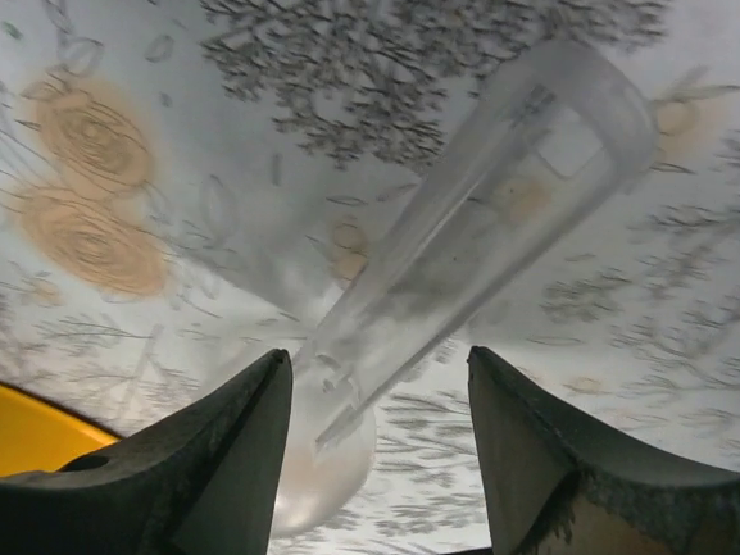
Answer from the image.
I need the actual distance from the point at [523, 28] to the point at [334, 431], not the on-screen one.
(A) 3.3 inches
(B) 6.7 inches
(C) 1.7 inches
(B) 6.7 inches
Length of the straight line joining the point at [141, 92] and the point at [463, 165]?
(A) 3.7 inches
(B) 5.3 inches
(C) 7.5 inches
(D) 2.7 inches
(D) 2.7 inches
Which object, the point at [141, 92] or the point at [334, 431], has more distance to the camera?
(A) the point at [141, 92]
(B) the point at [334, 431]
(B) the point at [334, 431]
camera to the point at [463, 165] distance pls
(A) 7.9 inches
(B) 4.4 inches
(B) 4.4 inches
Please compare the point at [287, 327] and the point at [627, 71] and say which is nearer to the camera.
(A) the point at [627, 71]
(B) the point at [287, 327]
(A) the point at [627, 71]
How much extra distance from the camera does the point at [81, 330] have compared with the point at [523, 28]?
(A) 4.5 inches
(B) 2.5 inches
(A) 4.5 inches
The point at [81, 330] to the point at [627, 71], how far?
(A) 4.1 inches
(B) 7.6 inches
(B) 7.6 inches
